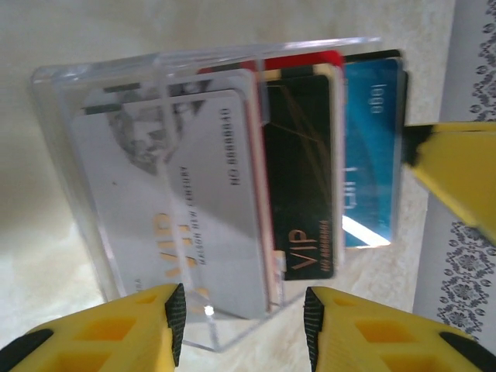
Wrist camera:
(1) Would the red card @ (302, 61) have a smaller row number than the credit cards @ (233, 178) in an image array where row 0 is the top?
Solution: yes
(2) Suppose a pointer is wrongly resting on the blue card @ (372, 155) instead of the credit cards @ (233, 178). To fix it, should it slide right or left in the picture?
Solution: left
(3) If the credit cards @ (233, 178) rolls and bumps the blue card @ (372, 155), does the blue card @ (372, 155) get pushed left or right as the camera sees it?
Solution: right
